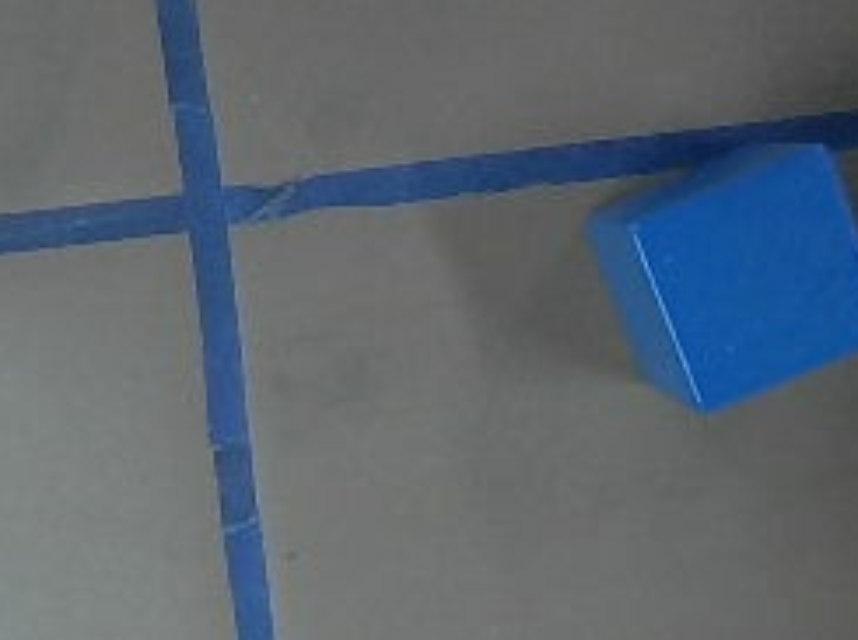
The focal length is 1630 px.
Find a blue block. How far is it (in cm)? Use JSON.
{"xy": [740, 278], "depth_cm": 37.7}
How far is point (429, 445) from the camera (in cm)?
43.4
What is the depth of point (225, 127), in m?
0.42
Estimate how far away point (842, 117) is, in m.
0.42
